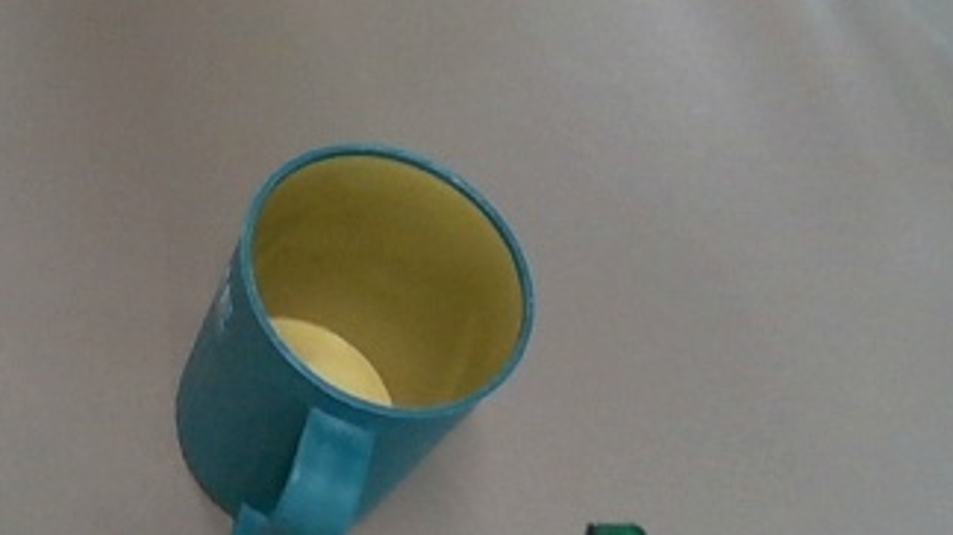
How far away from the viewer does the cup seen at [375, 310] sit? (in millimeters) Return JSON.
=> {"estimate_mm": 370}
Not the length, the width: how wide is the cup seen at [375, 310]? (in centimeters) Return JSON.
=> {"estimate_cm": 6.9}
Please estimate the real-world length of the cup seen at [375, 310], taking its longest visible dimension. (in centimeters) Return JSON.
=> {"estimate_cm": 11.9}
